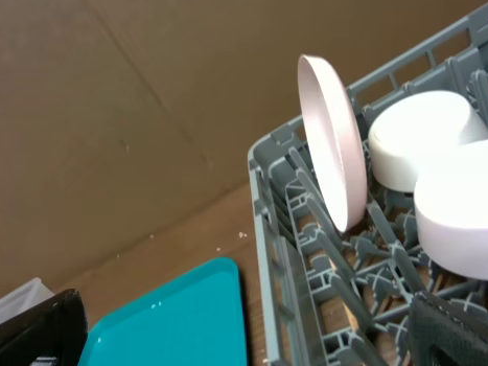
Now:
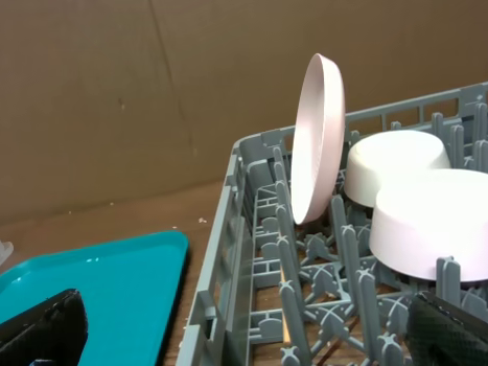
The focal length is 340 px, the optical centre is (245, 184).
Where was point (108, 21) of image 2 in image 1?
[81, 71]
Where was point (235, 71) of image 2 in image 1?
[223, 75]
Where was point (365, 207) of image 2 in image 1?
[402, 192]
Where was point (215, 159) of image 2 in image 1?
[233, 165]
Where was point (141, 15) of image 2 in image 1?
[111, 54]
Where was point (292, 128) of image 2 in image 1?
[299, 119]
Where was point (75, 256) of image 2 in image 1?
[139, 305]
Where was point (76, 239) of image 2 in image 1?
[133, 284]
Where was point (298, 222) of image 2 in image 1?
[340, 229]
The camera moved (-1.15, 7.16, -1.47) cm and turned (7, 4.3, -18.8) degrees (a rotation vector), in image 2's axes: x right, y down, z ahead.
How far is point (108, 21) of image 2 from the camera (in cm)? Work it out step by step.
Match in image 1: (81, 71)
Lens distortion: small
Corrected for the turn = (81, 71) rotated by (-7, -4.3, 18.8) degrees = (95, 62)
Shift in y = 62 − 21 = 41 px
Pixels from centre = 62 − 184 = -122 px
Depth = (focal length × move down − pixels from centre × move ahead) / shift = (340 × 7.16 − (-122) × (-1.47)) / 41 = (2434.4 − 179.34) / 41 = 2255.06 / 41 = 55.0 cm
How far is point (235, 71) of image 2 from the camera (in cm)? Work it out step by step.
Match in image 1: (223, 75)
Lens distortion: small
Corrected for the turn = (223, 75) rotated by (-7, -4.3, 18.8) degrees = (228, 113)
Shift in y = 113 − 71 = 42 px
Pixels from centre = 113 − 184 = -71 px
Depth = (focal length × move down − pixels from centre × move ahead) / shift = (340 × 7.16 − (-71) × (-1.47)) / 42 = (2434.4 − 104.37) / 42 = 2330.03 / 42 = 55.5 cm
